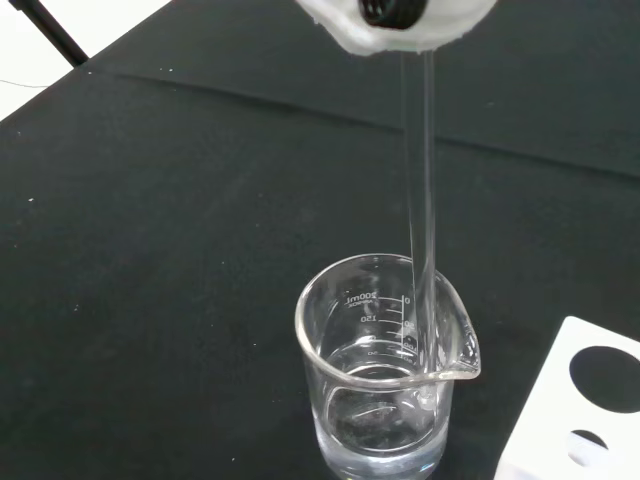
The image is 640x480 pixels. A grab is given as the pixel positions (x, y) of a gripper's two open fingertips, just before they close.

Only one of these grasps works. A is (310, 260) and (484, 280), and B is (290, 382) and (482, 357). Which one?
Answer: B

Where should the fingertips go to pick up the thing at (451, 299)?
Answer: [[282, 355], [494, 359]]

